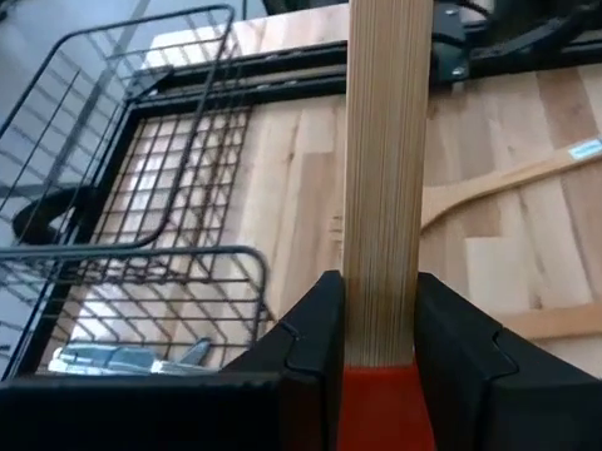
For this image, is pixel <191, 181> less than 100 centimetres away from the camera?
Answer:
yes
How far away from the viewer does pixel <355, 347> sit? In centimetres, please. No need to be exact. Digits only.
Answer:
10
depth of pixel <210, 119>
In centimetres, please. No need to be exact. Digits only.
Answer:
54
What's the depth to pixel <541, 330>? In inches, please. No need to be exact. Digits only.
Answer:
11
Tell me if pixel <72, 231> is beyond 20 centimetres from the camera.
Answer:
yes
